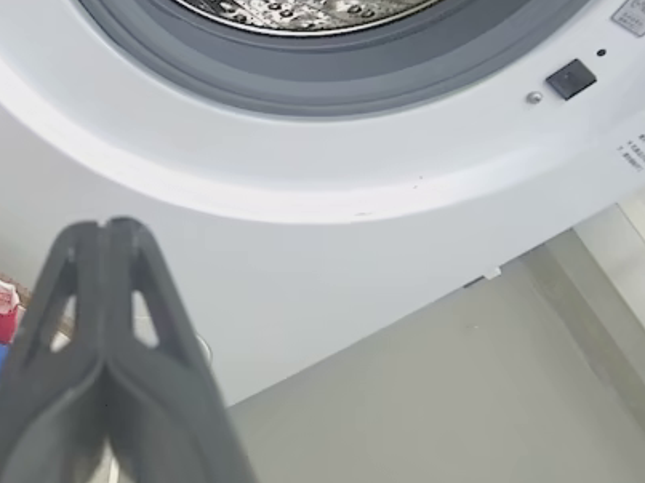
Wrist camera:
1. Could you estimate how far the point at (549,120) is from the camera? No need to be exact. Use a full sentence.
From the lens, the point at (549,120) is about 22 inches away.
2. I want to know how far the point at (263,421) is from the camera. No need to be exact. Use a full sentence.
The point at (263,421) is at a depth of 36 inches.
3. how far is it the point at (263,421) to the point at (549,120)
No need to be exact. Use a full sentence.
The real-world distance between the point at (263,421) and the point at (549,120) is approximately 20 inches.
